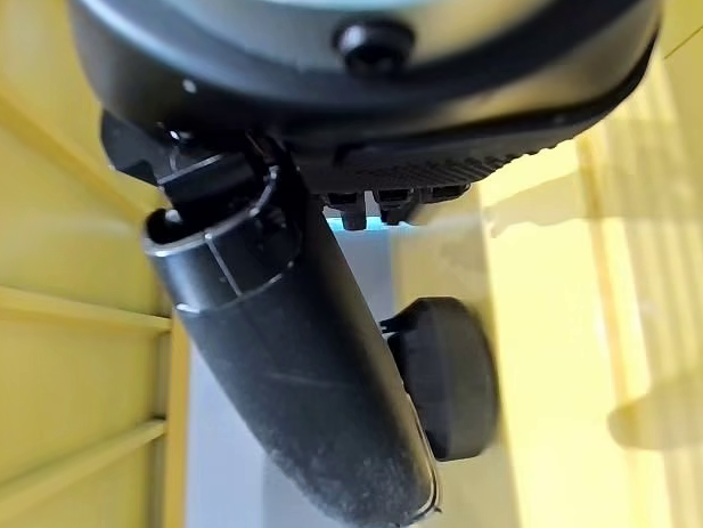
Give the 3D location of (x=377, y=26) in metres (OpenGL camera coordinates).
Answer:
(0.003, 0.028, -0.042)

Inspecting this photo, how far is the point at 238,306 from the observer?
2.11 inches

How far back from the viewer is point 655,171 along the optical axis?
16.5cm

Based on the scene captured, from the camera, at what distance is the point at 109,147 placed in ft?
0.189

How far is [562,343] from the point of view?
18.7 centimetres

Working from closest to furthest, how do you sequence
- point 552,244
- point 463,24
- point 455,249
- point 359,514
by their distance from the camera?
point 463,24
point 359,514
point 552,244
point 455,249

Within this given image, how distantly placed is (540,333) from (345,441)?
183 millimetres

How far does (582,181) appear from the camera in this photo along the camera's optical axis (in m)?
0.175

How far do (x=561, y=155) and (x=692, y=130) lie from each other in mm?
59

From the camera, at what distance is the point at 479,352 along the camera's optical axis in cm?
25.5

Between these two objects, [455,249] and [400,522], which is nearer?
[400,522]

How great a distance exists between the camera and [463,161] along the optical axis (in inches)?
2.65

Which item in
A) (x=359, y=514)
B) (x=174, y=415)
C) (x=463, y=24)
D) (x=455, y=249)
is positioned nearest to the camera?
(x=463, y=24)

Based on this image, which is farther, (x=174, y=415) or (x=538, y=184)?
(x=174, y=415)

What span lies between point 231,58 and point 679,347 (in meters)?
0.197

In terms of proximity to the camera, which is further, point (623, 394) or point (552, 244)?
point (552, 244)

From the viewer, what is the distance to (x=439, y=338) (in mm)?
261

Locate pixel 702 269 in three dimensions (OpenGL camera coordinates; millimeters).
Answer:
(160, -3, -155)

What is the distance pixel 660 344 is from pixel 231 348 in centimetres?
17.9

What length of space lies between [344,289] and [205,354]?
0.087ft

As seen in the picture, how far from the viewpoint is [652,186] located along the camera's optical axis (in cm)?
16.3

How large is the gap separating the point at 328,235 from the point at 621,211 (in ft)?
0.536

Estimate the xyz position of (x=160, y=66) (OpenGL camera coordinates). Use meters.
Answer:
(-0.024, 0.025, -0.044)
